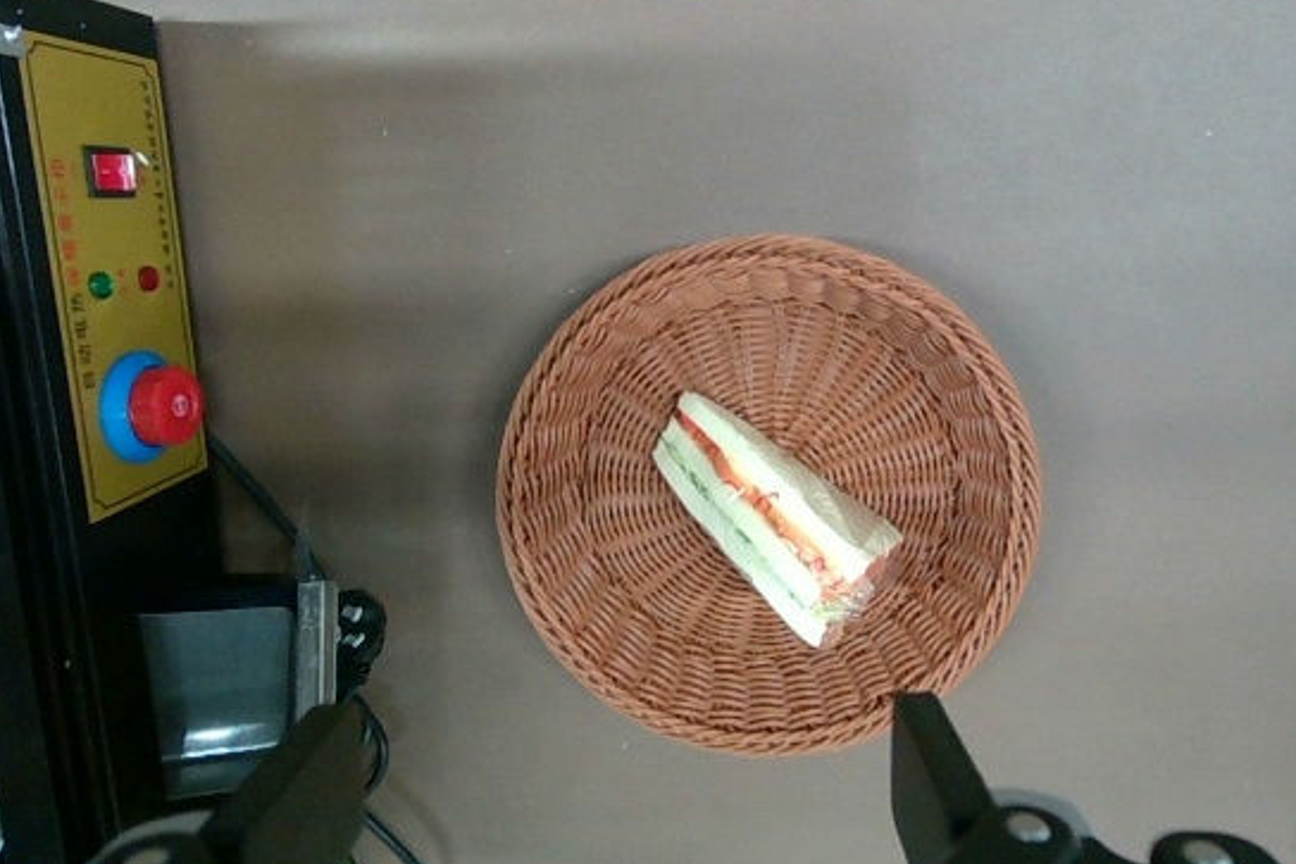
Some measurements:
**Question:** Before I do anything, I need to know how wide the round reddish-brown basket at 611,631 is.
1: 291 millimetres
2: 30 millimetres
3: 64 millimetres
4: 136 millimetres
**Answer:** 1

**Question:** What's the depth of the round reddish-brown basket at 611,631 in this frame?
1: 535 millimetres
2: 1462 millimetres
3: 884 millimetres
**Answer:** 1

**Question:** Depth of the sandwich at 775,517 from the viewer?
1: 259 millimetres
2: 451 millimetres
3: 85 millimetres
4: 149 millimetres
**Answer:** 2

